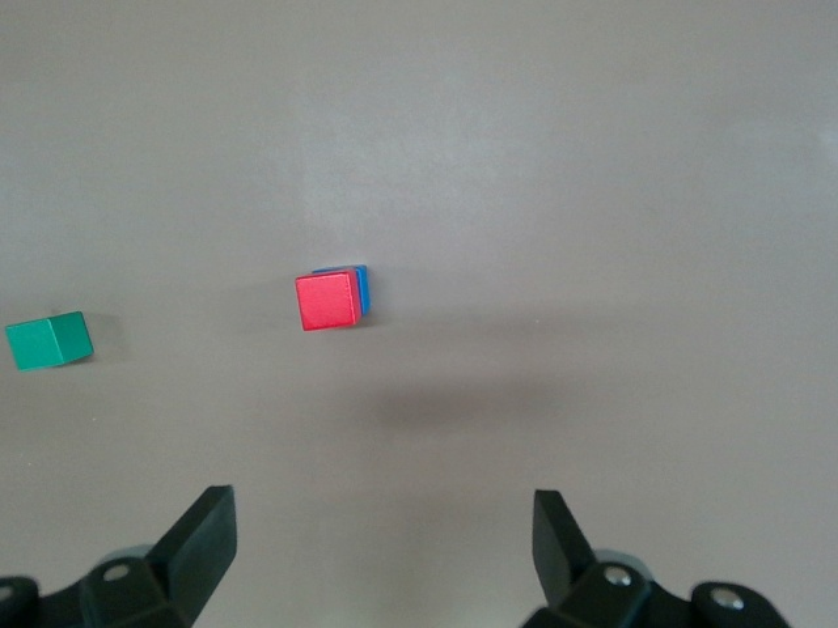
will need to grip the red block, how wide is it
2.1 inches

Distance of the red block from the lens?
17.8 inches

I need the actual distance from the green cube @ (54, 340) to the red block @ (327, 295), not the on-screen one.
12.1 inches

